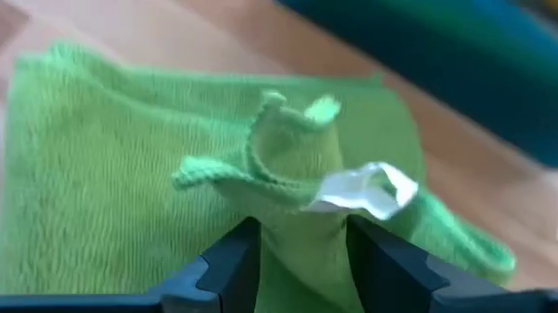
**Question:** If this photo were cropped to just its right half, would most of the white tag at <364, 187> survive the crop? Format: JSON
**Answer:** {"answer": "yes"}

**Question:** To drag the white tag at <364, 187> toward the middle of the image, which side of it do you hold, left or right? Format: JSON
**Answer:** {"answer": "left"}

